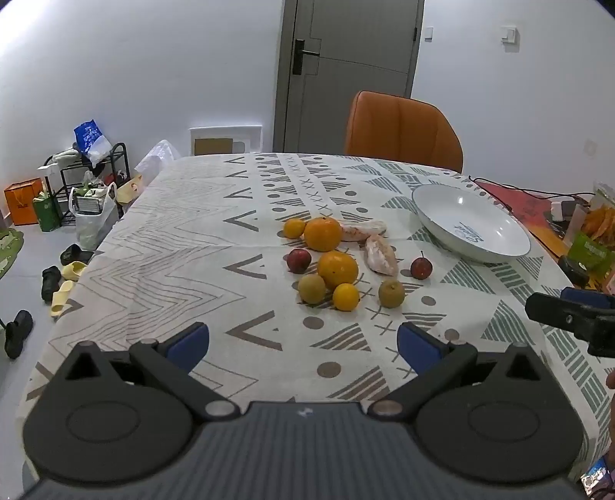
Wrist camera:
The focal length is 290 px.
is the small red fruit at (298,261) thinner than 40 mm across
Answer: Yes.
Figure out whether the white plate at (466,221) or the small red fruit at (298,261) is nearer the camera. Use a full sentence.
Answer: Of the small red fruit at (298,261) and the white plate at (466,221), the one in front from the camera's view is the small red fruit.
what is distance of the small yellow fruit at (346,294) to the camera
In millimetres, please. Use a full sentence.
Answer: The camera depth at the small yellow fruit at (346,294) is 250 mm.
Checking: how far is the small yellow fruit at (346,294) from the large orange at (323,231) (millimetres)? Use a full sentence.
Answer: Going straight from the small yellow fruit at (346,294) to the large orange at (323,231) covers 90 mm.
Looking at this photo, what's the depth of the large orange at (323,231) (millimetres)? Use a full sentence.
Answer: The distance between the lens and the large orange at (323,231) is 315 mm.
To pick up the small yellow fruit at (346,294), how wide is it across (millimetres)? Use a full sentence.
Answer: Measured across, the small yellow fruit at (346,294) comes to 24 mm.
